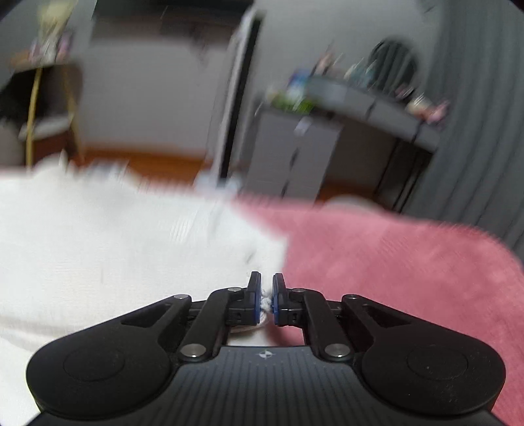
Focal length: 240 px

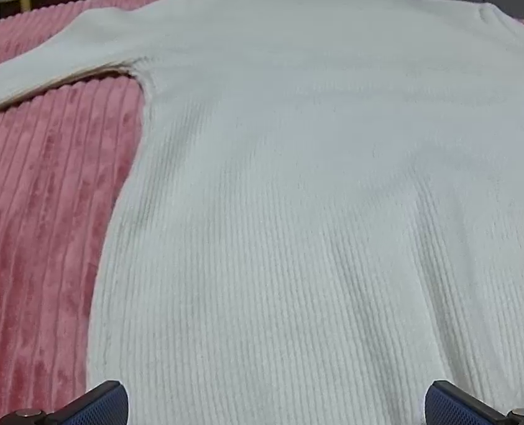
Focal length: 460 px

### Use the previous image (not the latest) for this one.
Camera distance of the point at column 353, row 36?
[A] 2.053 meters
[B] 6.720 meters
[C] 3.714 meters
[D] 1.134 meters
D

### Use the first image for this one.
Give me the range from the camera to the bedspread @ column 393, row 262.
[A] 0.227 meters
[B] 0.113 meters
A

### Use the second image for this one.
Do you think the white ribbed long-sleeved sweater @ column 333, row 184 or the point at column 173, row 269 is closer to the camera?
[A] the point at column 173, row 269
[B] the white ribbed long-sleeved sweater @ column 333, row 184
A

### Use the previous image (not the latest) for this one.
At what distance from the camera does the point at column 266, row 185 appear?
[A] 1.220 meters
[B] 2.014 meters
A

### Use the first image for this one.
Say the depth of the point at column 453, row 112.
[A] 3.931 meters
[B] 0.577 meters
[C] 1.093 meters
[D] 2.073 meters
C

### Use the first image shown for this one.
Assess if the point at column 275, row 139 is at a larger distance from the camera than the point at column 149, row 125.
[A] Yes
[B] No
B

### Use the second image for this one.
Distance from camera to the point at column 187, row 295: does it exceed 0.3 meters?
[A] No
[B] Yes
A

